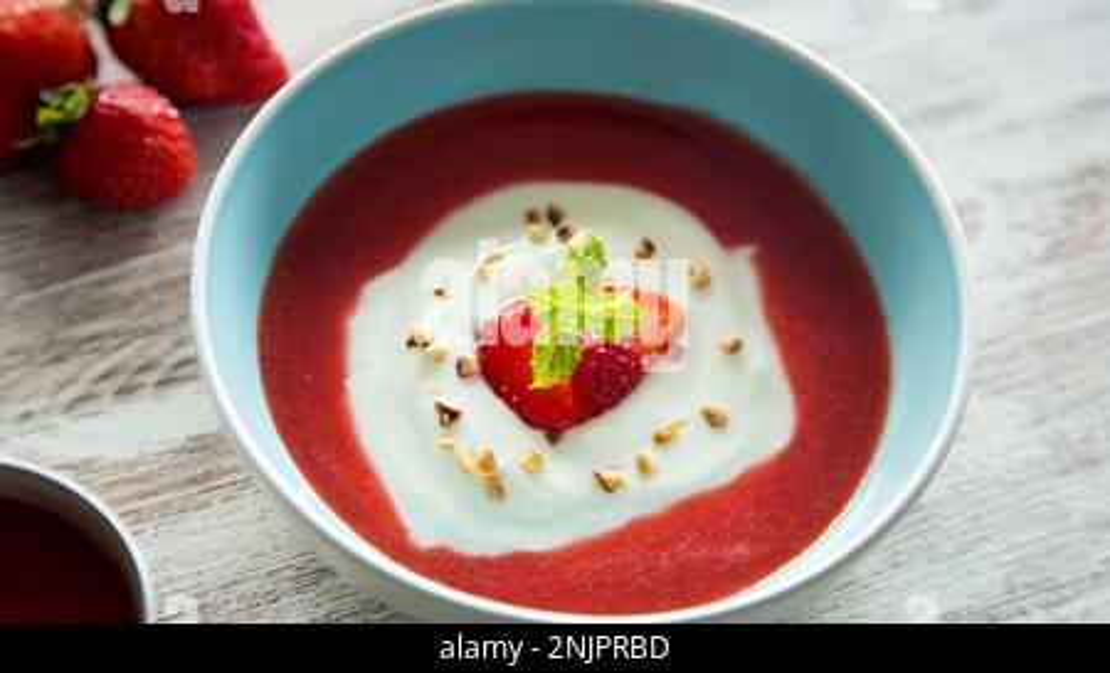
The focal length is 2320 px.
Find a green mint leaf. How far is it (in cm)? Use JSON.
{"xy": [575, 311], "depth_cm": 44.0}
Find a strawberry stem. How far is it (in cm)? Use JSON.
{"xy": [60, 112], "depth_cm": 47.7}
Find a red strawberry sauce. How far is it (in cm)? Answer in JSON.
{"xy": [595, 154], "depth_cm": 48.4}
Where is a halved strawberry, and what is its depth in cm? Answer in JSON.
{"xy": [568, 395], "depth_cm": 44.4}
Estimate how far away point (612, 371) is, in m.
0.446
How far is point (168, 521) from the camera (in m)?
0.449
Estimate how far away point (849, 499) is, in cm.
44.1
